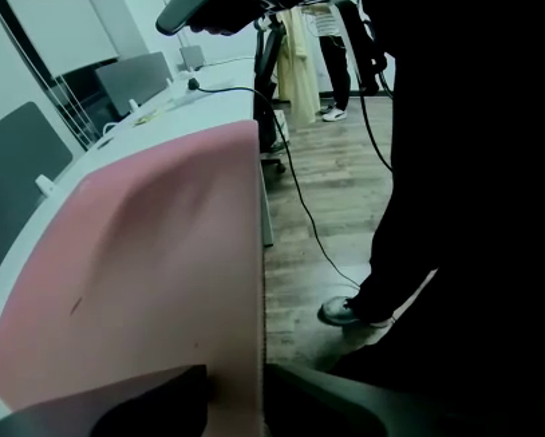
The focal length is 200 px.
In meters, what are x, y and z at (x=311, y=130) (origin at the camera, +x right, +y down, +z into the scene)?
(0.409, -0.904, 2.086)

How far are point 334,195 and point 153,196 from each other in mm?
1250

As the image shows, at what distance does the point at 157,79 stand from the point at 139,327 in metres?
1.507

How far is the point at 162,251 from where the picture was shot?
0.152 meters

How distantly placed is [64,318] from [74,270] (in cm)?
6.0

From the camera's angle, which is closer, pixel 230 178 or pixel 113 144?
pixel 230 178

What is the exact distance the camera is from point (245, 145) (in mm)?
262

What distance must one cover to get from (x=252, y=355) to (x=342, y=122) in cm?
248.7

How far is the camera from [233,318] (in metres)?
0.116

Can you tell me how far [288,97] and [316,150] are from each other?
0.558 m

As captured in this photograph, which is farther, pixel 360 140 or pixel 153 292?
pixel 360 140

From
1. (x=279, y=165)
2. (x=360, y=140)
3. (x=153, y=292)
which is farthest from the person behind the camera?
(x=360, y=140)

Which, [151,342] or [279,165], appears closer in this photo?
[151,342]

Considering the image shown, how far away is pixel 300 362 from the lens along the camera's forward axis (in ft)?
2.176

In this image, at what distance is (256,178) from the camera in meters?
0.203

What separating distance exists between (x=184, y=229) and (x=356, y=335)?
0.832 metres

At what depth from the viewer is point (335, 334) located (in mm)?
728

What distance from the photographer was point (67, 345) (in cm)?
9.5

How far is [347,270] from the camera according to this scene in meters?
0.947

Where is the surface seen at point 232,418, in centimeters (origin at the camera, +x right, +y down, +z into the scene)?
(-1.8, 10.9, 7.5)

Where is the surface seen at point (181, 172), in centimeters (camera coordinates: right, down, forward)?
(-11.3, -6.3, 24.2)

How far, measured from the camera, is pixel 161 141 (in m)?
0.365

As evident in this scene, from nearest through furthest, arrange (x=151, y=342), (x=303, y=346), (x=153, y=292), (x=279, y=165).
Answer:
(x=151, y=342) < (x=153, y=292) < (x=303, y=346) < (x=279, y=165)
